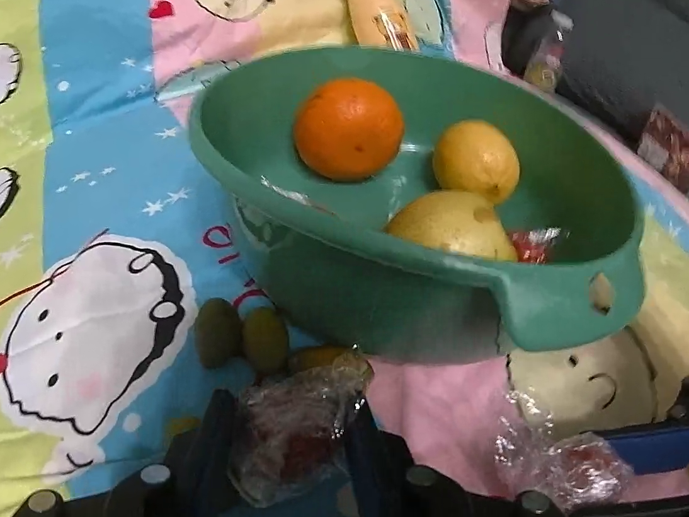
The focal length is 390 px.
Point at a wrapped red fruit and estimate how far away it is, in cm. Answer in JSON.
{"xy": [295, 439], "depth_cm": 10.5}
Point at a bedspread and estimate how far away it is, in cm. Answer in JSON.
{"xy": [84, 145], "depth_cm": 28.0}
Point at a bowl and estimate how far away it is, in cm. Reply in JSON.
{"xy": [569, 297], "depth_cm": 8.0}
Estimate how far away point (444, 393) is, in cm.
14.2
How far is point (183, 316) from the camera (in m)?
0.166
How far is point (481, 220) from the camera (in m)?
0.126
